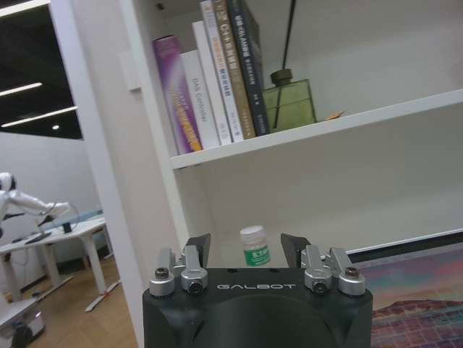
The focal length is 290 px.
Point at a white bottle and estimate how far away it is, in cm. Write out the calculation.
Position in the image: (253, 235)
Opposite edges: (243, 248), (266, 243)
Size in pixels = √((266 − 243)² + (248 − 243)²) = 24 px
Real size ≈ 3.7 cm
Depth = focal length × real size ÷ size in pixels = 290 × 3.7 ÷ 24 = 44.7 cm
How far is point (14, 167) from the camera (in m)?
4.057
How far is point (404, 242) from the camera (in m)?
0.268
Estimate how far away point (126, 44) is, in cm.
67.5
